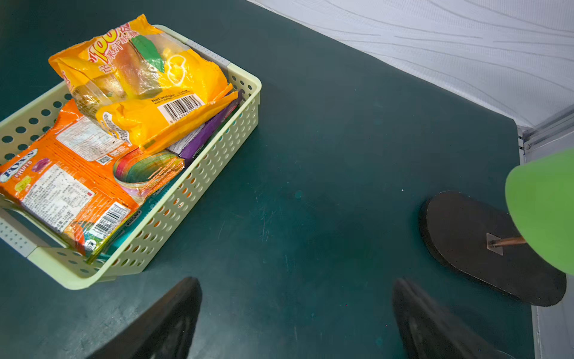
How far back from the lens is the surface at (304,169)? Around 13.8 in.
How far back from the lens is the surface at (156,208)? Around 8.6 in.
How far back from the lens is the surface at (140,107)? Around 8.8 in.
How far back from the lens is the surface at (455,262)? Around 11.8 in.
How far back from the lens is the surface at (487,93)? Around 17.5 in.
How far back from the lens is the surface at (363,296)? Around 11.1 in.
